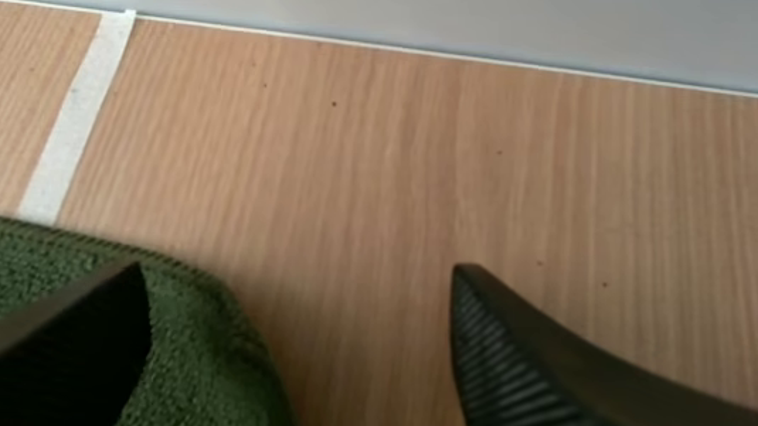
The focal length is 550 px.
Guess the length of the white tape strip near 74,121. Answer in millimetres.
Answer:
It comes to about 66 millimetres.
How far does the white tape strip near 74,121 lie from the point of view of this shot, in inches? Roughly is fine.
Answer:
About 6 inches.
